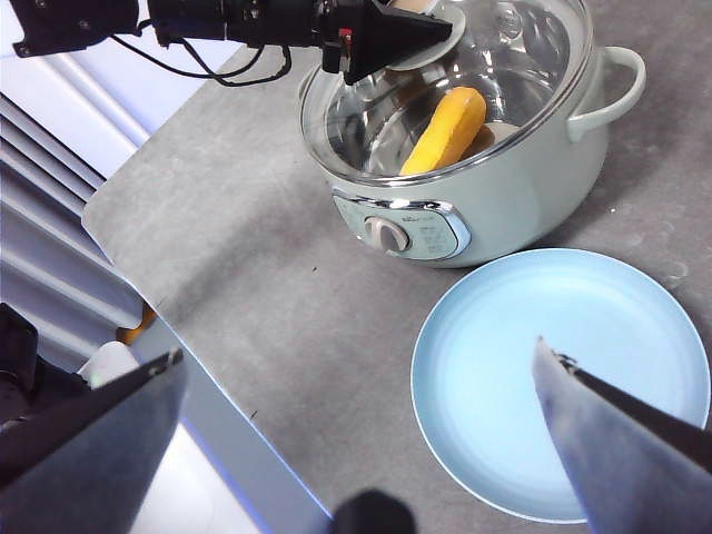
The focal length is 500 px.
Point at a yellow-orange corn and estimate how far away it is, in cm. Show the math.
Location: (444, 127)
Edges: (427, 126), (468, 149)
Apparent size = √((468 − 427)² + (149 − 126)²) = 47 px
Physical size ≈ 4.2 cm
Distance from the camera = focal length × physical size / apparent size = 500 × 4.2 / 47 = 44.7 cm
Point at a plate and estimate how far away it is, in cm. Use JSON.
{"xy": [490, 378], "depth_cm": 39.2}
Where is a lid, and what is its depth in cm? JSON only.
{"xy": [524, 46], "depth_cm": 45.8}
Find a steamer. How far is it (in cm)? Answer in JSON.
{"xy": [488, 188], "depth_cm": 35.9}
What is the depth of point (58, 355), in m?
1.57
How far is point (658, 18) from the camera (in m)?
0.53
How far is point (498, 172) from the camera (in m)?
0.35
